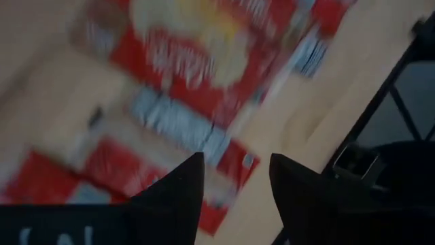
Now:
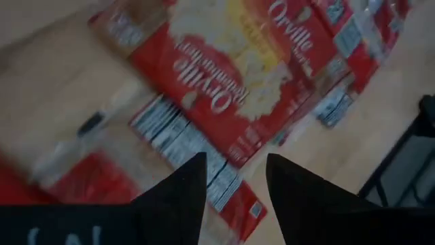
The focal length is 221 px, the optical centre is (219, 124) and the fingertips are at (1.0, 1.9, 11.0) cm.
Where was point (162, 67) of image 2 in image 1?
[137, 61]
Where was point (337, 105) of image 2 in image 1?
[312, 53]
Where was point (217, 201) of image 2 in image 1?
[212, 158]
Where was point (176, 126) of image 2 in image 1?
[162, 106]
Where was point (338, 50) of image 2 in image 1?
[298, 5]
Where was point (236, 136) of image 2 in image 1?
[216, 103]
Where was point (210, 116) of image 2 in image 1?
[188, 91]
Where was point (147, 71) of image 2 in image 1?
[127, 68]
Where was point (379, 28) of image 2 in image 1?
out of view
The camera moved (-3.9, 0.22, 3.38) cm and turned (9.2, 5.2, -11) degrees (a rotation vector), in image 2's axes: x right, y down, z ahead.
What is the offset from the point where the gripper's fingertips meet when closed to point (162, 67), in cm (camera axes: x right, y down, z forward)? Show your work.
In image 1: (137, 61)
Lens distortion: small
Without the rotation = (137, 61) rotated by (-9.2, -5.2, 11) degrees = (127, 80)
Disparity in x = 127 − 162 = -35 px
Pixels from centre = 127 − 219 = -92 px
Depth = (focal length × move right − pixels from centre × move ahead) / disparity = (221 × (-3.9) − (-92) × 3.38) / (-35) = (-861.9 − (-310.96)) / (-35) = -550.94 / (-35) = 15.7 cm
Right of the camera = (x − centre x) × depth / focal length = (162 − 219) × 15.7 / 221 = -4.0 cm
Down from the camera = (y − centre y) × depth / focal length = (67 − 124) × 15.7 / 221 = -4.0 cm
Offset = (right, down, depth) − fingertips = (-4.0, -4.0, 15.7) − (1.0, 1.9, 11.0) = (-5.0, -5.9, 4.7) cm
Between the fingers? no
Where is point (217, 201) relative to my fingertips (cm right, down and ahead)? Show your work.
In image 1: (212, 158)
Lens distortion: small
Without the rotation = (212, 158) rotated by (-9.2, -5.2, 11) degrees = (181, 192)
Disparity in x = 181 − 217 = -36 px
Pixels from centre = 181 − 219 = -38 px
Depth = (focal length × move right − pixels from centre × move ahead) / disparity = (221 × (-3.9) − (-38) × 3.38) / (-36) = (-861.9 − (-128.44)) / (-36) = -733.46 / (-36) = 20.4 cm
Right of the camera = (x − centre x) × depth / focal length = (217 − 219) × 20.4 / 221 = -0.2 cm
Down from the camera = (y − centre y) × depth / focal length = (201 − 124) × 20.4 / 221 = 7.1 cm
Offset = (right, down, depth) − fingertips = (-0.2, 7.1, 20.4) − (1.0, 1.9, 11.0) = (-1.2, 5.2, 9.4) cm
Between the fingers? no
